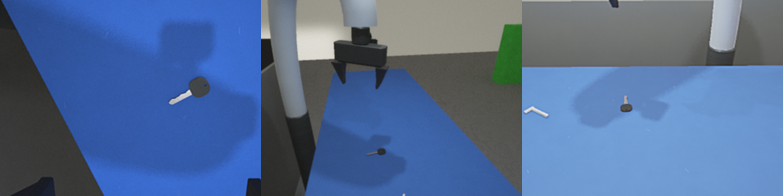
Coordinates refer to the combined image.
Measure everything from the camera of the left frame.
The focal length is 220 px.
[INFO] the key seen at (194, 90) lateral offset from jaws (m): 0.062 to the right
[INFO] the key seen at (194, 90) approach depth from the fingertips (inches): 8.6
